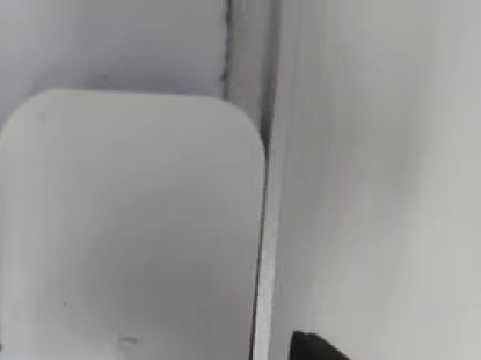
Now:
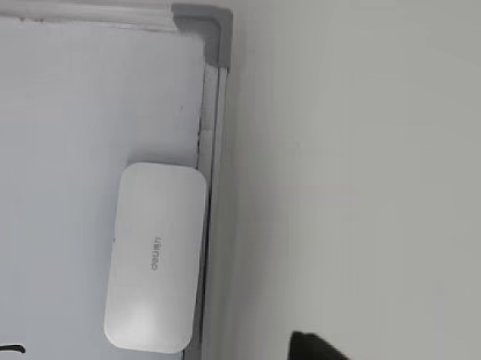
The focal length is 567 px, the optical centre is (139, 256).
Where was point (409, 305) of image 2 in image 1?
out of view
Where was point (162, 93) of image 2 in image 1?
out of view
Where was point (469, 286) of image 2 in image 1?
out of view
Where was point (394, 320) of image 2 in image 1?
out of view
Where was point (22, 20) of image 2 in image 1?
out of view
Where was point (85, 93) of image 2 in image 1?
out of view
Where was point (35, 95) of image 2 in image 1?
out of view
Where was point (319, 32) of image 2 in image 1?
out of view
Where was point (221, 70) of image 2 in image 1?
out of view
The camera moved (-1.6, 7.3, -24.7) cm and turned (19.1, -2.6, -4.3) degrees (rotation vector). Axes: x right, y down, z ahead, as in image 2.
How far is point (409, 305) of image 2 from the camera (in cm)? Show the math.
In image 1: out of view, so can't triangulate
Depth ≈ 41.0 cm
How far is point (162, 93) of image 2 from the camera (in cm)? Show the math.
In image 1: out of view, so can't triangulate
Depth ≈ 43.3 cm
